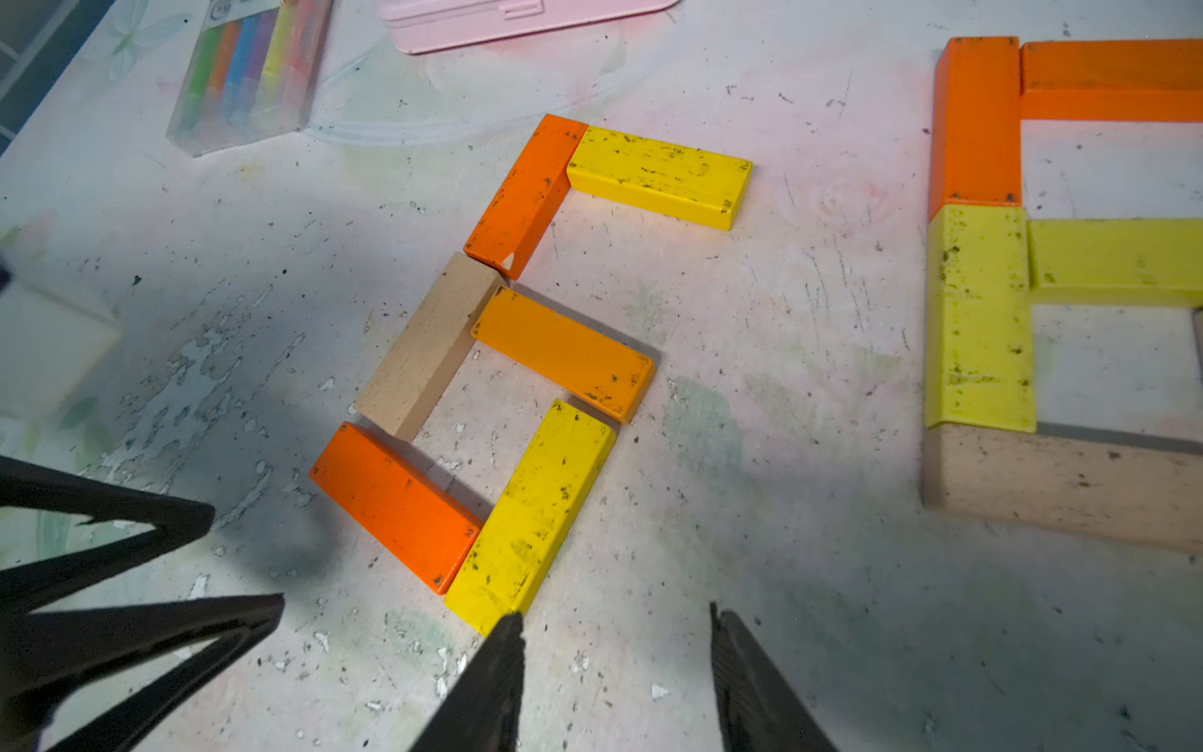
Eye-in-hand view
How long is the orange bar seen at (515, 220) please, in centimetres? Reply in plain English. Based on the photo, the length of the orange bar seen at (515, 220) is estimated at 9.0 centimeters.
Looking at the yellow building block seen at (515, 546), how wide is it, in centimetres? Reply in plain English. In reality, the yellow building block seen at (515, 546) is 3.2 centimeters wide.
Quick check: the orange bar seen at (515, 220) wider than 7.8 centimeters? No
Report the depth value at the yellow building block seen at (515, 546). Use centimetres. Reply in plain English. From the lens, the yellow building block seen at (515, 546) is about 17.2 centimeters away.
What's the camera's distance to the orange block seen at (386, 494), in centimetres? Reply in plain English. The estimated depth of the orange block seen at (386, 494) from the camera is 19.0 centimeters.
